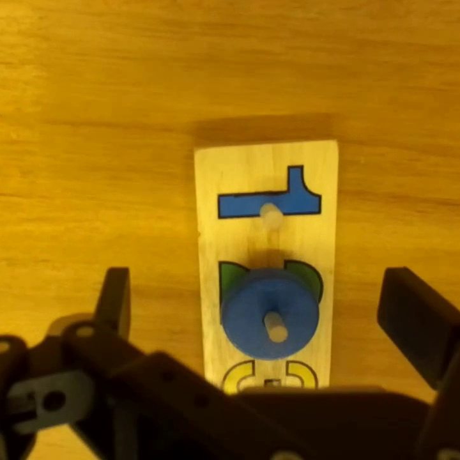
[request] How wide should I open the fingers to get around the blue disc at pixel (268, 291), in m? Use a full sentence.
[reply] The blue disc at pixel (268, 291) has a width of 0.038 m.
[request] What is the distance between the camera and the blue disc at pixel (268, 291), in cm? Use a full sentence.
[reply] In this image, the depth of the blue disc at pixel (268, 291) is roughly 18.4 cm.
